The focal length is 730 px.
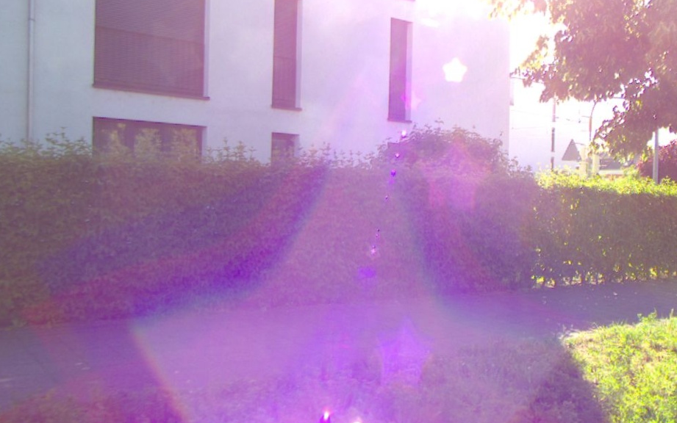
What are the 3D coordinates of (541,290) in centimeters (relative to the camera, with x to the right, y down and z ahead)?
(283, 106, 1000)

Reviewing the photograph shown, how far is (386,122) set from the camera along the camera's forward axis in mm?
17002

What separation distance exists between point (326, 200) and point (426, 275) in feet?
6.07

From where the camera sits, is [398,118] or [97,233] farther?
[398,118]

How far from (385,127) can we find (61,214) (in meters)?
10.9

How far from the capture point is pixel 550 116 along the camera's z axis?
69.7 metres

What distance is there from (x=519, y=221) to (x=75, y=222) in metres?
5.95

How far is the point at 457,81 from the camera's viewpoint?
60.0 feet

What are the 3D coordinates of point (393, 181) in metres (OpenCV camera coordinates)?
(0.69, -0.36, 9.00)

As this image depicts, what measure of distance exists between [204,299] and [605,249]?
6895 millimetres

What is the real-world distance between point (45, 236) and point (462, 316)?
4307 mm

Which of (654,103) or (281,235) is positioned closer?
(654,103)

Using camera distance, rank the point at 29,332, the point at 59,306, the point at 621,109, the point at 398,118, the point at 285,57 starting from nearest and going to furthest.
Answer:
the point at 29,332
the point at 59,306
the point at 621,109
the point at 285,57
the point at 398,118

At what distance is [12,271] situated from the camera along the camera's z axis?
6.77 m

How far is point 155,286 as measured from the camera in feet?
24.6

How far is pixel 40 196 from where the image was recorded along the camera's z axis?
22.5 ft

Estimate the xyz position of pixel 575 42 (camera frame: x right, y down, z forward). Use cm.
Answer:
(199, -136, 599)

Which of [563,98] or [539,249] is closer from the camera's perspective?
[563,98]

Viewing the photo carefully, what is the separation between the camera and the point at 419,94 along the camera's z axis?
57.7 ft

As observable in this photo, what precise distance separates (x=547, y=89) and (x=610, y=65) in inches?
77.9

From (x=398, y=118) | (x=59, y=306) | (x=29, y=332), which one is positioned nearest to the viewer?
(x=29, y=332)

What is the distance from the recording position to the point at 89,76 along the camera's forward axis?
516 inches

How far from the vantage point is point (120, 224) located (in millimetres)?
7216
